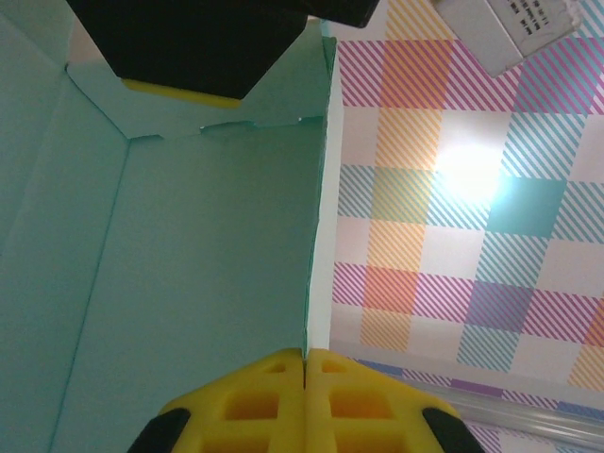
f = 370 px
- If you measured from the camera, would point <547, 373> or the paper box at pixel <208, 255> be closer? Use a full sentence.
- Between the paper box at pixel <208, 255> and point <547, 373>, the nearer to the camera turns out to be the paper box at pixel <208, 255>.
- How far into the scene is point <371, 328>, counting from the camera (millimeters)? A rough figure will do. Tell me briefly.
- In camera coordinates, point <371, 328> has a depth of 697 millimeters.
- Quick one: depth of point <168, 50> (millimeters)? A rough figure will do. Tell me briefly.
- Point <168, 50> lies at roughly 96 millimeters from the camera.
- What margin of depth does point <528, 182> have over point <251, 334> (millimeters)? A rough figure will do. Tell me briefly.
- The extra depth of point <528, 182> over point <251, 334> is 370 millimeters.
